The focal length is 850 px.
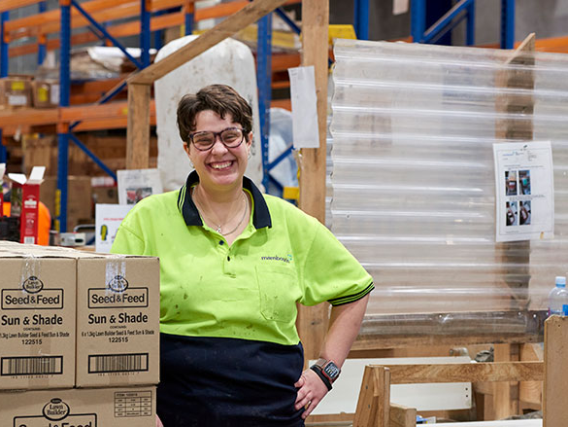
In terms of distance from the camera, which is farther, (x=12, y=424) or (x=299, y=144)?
(x=299, y=144)

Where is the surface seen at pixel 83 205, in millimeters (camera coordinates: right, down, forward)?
(-2108, -82, 8921)

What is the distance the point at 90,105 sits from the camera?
844 centimetres

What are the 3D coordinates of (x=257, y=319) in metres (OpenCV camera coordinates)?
(-0.07, 0.28, 2.27)

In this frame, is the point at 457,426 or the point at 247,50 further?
the point at 247,50

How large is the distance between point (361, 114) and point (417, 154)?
33 cm

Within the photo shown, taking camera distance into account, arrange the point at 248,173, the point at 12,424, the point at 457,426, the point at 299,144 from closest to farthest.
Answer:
1. the point at 12,424
2. the point at 457,426
3. the point at 299,144
4. the point at 248,173

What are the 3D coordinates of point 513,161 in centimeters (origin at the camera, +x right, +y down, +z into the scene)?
(106, -24, 393)

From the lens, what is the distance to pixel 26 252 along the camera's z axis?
74.4 inches

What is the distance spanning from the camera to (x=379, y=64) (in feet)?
12.2

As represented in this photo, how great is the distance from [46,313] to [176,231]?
620 millimetres

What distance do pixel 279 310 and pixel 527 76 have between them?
2203 millimetres

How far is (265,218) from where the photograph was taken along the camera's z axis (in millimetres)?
2408

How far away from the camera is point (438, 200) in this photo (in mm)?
3856

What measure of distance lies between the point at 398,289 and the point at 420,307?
0.14 meters

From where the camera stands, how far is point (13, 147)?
10850mm

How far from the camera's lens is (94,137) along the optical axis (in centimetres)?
929

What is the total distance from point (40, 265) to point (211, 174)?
712mm

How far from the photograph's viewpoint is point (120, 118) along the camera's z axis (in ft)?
27.3

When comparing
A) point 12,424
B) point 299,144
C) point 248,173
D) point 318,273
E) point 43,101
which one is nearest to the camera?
point 12,424

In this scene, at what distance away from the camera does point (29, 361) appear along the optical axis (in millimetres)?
1729

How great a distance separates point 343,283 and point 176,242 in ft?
1.74
